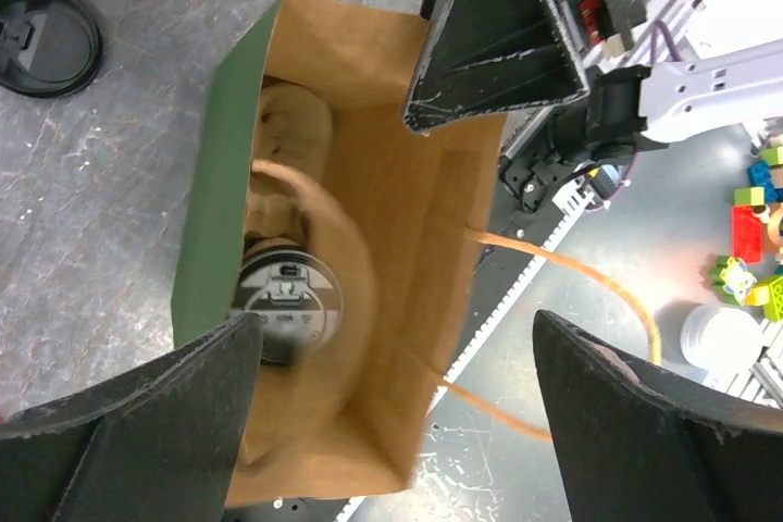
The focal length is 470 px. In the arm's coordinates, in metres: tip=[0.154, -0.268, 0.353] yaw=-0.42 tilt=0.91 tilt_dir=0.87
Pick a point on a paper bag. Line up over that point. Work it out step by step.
Paper bag: pixel (408, 182)
Spot straight below the gripper: (303, 284)
Gap right in the image ≈ 0.056 m
Gap up in the image ≈ 0.066 m
Image right, in the arm's axes = (cos(yaw), sin(yaw)) = (cos(-0.42), sin(-0.42)) = (0.913, -0.408)
Image up, in the arm's axes = (-sin(yaw), cos(yaw)) = (0.408, 0.913)
Move = gap right × image right + gap up × image up = 0.056 × (0.913, -0.408) + 0.066 × (0.408, 0.913) = (0.078, 0.037) m
New position = tip + move = (0.154, -0.268) + (0.078, 0.037) = (0.232, -0.231) m
Length of the move = √(0.078² + 0.037²) = 0.086 m
Lined up before the move (within 0.02 m)? 0.086 ≥ 0.02, so no
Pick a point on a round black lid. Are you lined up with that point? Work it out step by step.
Round black lid: pixel (29, 38)
Spot straight below the gripper: (303, 284)
Gap right in the image ≈ -0.200 m
Gap up in the image ≈ 0.195 m
Image right, in the arm's axes = (cos(yaw), sin(yaw)) = (cos(-0.42), sin(-0.42)) = (0.913, -0.408)
Image up, in the arm's axes = (-sin(yaw), cos(yaw)) = (0.408, 0.913)
Move = gap right × image right + gap up × image up = -0.200 × (0.913, -0.408) + 0.195 × (0.408, 0.913) = (-0.103, 0.260) m
New position = tip + move = (0.154, -0.268) + (-0.103, 0.260) = (0.051, -0.008) m
Length of the move = √((-0.103)² + 0.260²) = 0.280 m
Lined up (within 0.02 m)? 0.280 ≥ 0.02, so no
